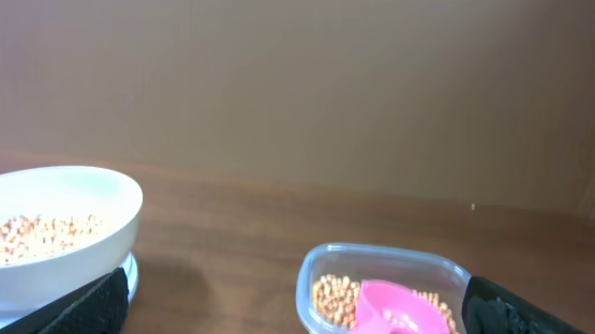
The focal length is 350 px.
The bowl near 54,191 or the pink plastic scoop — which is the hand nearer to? The pink plastic scoop
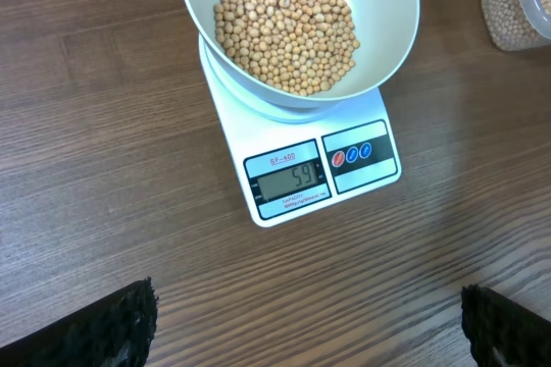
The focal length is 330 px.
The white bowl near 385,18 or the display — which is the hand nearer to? The display
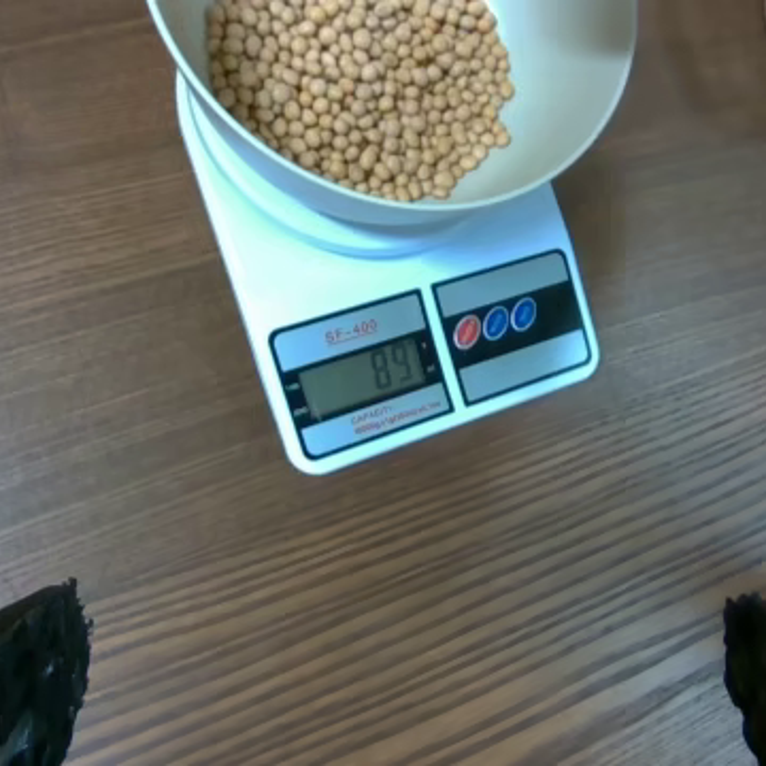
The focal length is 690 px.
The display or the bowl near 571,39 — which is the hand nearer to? The display
